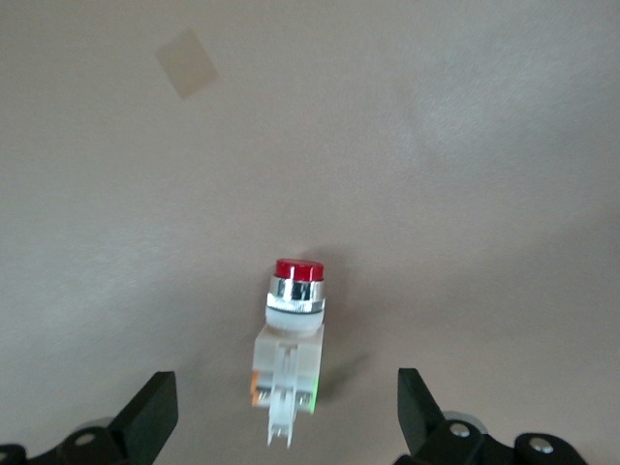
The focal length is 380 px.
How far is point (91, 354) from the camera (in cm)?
20.2
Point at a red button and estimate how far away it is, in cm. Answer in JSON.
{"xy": [292, 339], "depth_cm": 17.5}
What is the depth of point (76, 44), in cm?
19.1
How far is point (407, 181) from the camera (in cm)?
18.8
